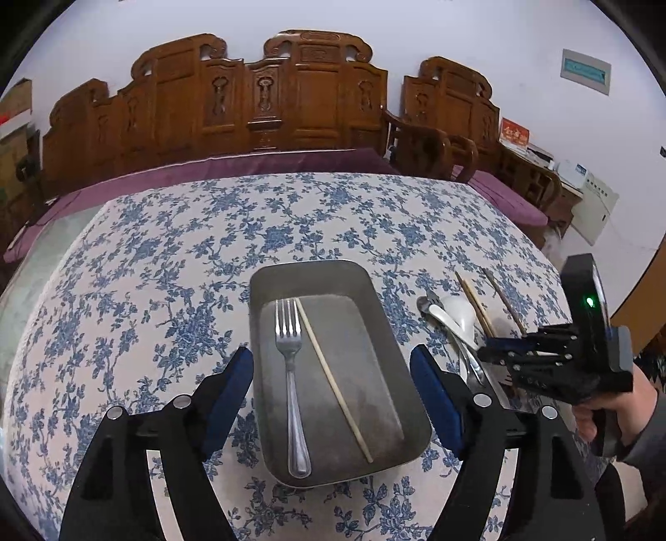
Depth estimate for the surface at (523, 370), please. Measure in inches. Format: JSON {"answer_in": 6.6}
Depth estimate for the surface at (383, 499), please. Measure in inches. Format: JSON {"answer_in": 6.0}
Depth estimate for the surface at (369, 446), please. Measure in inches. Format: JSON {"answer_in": 7.4}
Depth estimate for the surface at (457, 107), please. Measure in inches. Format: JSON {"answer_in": 42.4}
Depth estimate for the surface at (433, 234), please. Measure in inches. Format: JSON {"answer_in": 17.3}
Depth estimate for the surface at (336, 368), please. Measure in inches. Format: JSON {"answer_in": 9.4}
